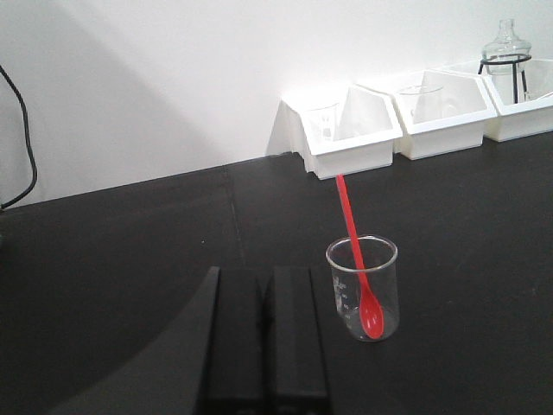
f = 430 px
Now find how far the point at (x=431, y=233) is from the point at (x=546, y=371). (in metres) ~0.21 m
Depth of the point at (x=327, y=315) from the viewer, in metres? ~0.09 m
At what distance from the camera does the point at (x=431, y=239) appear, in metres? ~0.49 m
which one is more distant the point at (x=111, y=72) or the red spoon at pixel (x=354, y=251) the point at (x=111, y=72)
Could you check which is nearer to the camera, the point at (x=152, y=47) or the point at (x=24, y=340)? the point at (x=24, y=340)
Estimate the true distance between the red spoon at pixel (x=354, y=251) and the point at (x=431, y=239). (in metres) ~0.16 m
